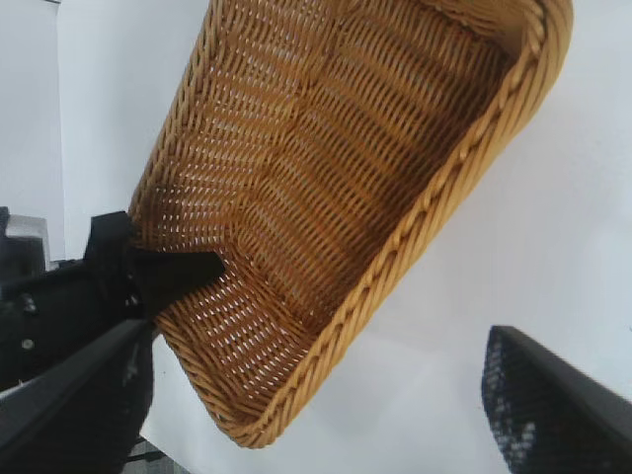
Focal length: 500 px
1. Find the distance between the point at (273,135) and the camera.
368 mm
2. Find the distance between the point at (547,132) and the camera.
251 mm
3. Find the distance between the point at (357,439) and the camera.
361 mm
4. Find the distance between the point at (466,304) and the camera.
289 mm
5. Find the distance between the point at (586,389) and the camera.
90 mm
6. Find the distance between the point at (217,281) and the camera.
377 mm
7. distance camera the point at (276,250)
389 mm
8. Give an estimate of the distance between the point at (547,132) and the point at (466,304).
103 mm
